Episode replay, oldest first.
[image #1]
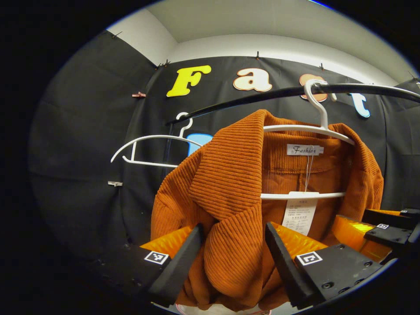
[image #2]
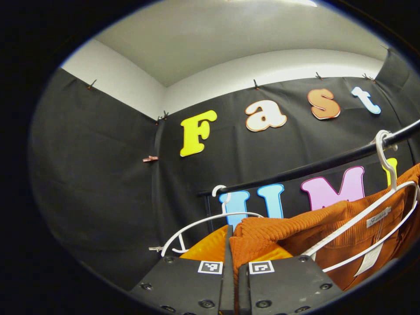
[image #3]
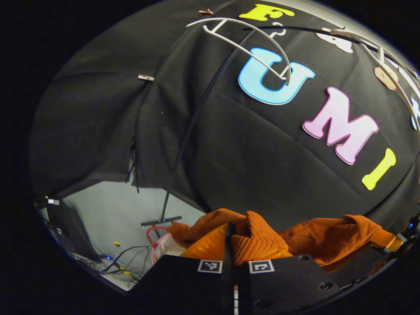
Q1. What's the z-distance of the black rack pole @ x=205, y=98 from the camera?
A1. I'd say 395 mm.

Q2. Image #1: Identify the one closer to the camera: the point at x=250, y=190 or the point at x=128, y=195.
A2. It's the point at x=250, y=190.

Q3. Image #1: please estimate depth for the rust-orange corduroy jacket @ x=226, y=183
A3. Estimated at 113 mm.

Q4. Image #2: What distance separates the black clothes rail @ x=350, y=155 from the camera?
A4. It's about 115 mm away.

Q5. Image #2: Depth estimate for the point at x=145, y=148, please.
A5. It's roughly 1022 mm from the lens.

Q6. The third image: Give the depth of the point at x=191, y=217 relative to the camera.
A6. The point at x=191, y=217 sits about 930 mm away.

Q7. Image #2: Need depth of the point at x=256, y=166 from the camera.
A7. Approximately 673 mm.

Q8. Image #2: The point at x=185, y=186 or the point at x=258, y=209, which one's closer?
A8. Should be the point at x=258, y=209.

